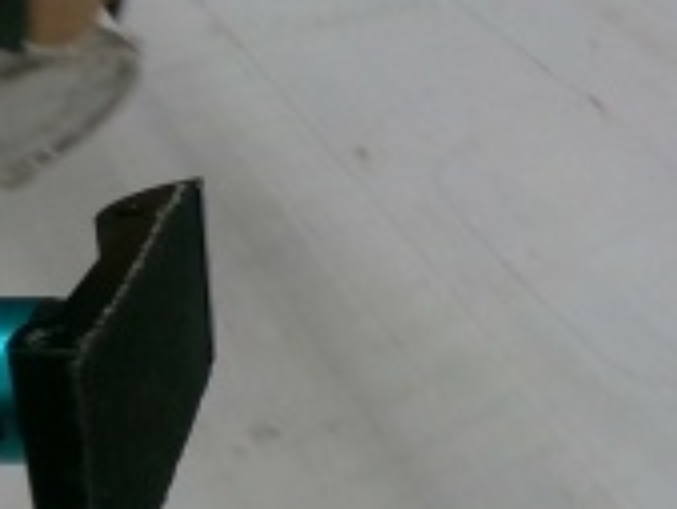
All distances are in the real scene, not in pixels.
distance between the spot at pixel <230, 454> and the spot at pixel <238, 402>	20 millimetres
the spot at pixel <246, 422>–the spot at pixel <34, 42> distance	141 millimetres
the spot at pixel <454, 302> depth value	312 millimetres
lens-to-spot at pixel <238, 402> distance	282 millimetres
